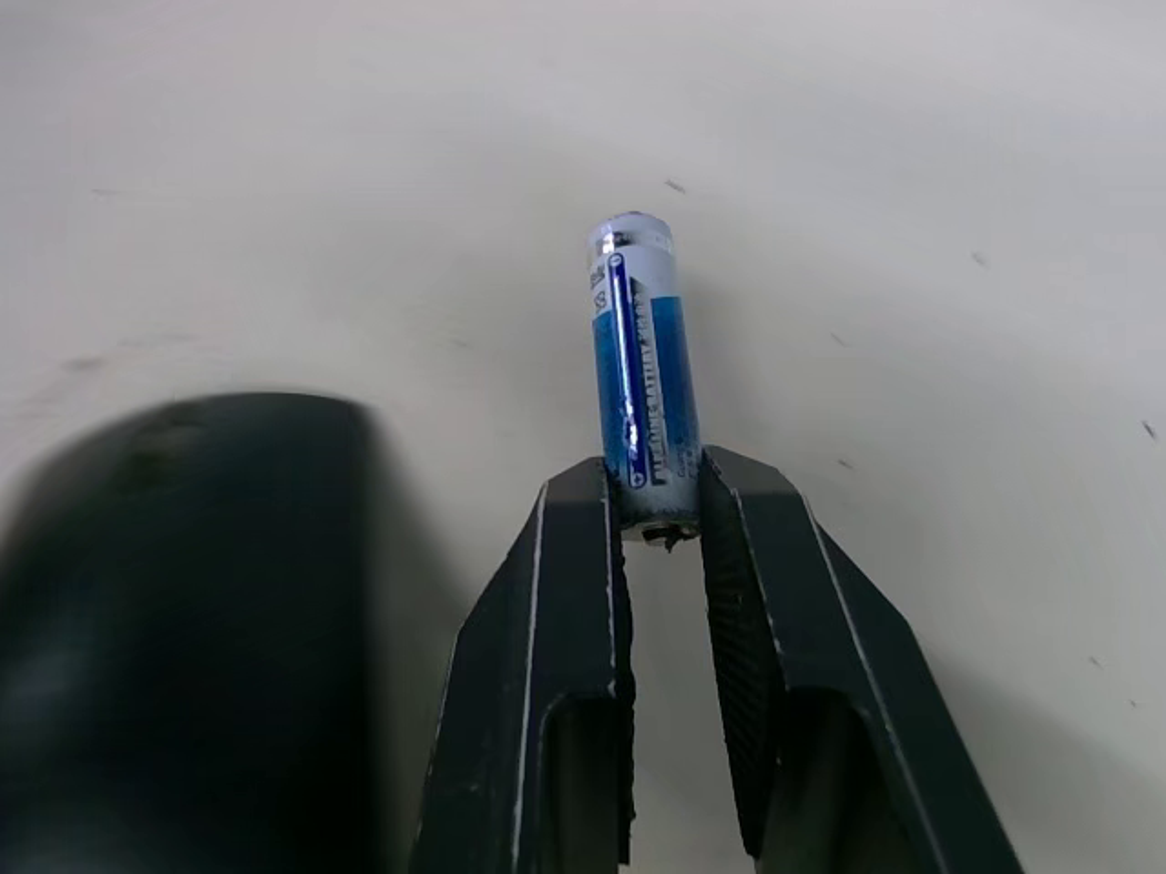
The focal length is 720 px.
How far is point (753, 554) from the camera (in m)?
0.069
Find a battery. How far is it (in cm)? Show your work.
Location: (642, 350)
Edge pixels: (599, 385), (689, 374)
Size in pixels = √((689 − 599)² + (385 − 374)²) = 91 px
True size ≈ 1.3 cm
Distance from the camera = focal length × true size / size in pixels = 720 × 1.3 / 91 = 10.3 cm
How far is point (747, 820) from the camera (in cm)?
6.8
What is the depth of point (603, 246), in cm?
11.3
